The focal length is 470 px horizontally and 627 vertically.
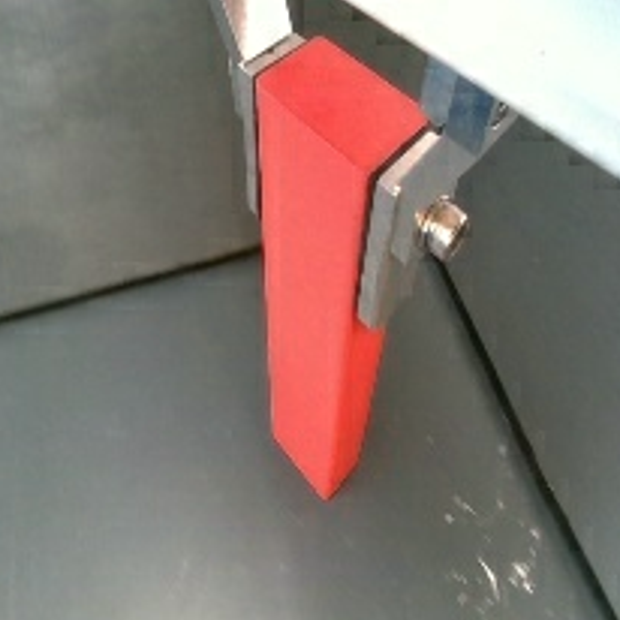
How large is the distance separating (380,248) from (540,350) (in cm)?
15.9

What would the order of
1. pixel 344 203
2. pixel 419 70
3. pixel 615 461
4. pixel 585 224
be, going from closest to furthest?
pixel 344 203 < pixel 615 461 < pixel 585 224 < pixel 419 70

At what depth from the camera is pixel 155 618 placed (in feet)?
0.653

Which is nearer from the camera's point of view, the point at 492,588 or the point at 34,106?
the point at 492,588

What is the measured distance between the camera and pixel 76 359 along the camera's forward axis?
260mm

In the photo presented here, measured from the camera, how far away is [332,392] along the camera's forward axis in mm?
171

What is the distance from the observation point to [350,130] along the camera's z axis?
11.8 centimetres

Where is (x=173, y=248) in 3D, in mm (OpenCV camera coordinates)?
(-82, -28, 282)

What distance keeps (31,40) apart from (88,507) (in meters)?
0.187

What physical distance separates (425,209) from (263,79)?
5.1 cm

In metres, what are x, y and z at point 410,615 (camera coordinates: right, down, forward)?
(0.044, 0.101, 0.204)

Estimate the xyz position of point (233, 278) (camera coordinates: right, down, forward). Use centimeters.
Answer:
(-4.8, -1.5, 29.2)

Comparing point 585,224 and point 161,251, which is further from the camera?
point 161,251

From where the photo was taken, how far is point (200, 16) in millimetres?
269

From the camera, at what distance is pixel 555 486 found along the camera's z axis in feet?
0.729

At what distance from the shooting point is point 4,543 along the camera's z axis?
0.692ft

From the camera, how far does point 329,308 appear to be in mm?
147

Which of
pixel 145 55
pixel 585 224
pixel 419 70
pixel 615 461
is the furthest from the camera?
pixel 419 70

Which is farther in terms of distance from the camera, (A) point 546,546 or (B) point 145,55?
(B) point 145,55

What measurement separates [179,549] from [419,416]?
13.1 cm

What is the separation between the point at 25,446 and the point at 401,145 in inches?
8.72

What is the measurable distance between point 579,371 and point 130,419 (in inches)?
8.85

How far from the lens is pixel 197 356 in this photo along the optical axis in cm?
26.4
